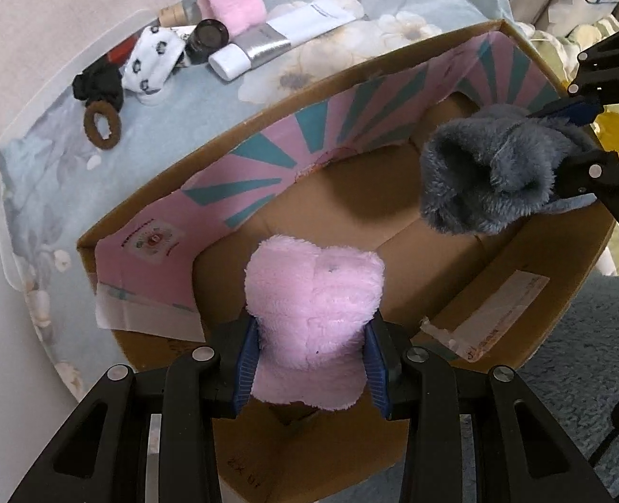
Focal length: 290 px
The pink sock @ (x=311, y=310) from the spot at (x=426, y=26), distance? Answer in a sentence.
A string stretched from the pink sock @ (x=311, y=310) to the spot at (x=426, y=26) would measure 15.0 inches.
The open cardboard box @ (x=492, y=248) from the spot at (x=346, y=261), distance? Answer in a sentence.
A string stretched from the open cardboard box @ (x=492, y=248) to the spot at (x=346, y=261) would measure 7.7 inches.
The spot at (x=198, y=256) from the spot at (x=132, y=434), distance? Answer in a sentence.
A string stretched from the spot at (x=198, y=256) to the spot at (x=132, y=434) would measure 7.1 inches.
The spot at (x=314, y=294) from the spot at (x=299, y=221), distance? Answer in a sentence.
A string stretched from the spot at (x=314, y=294) to the spot at (x=299, y=221) would measure 5.5 inches.
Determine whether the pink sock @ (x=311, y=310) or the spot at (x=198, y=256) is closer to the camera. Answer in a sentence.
Of the pink sock @ (x=311, y=310) and the spot at (x=198, y=256), the shallower in depth is the pink sock @ (x=311, y=310).
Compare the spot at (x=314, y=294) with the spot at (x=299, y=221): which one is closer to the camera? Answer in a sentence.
Weighing the spot at (x=314, y=294) against the spot at (x=299, y=221) for camera distance, the nearer is the spot at (x=314, y=294).
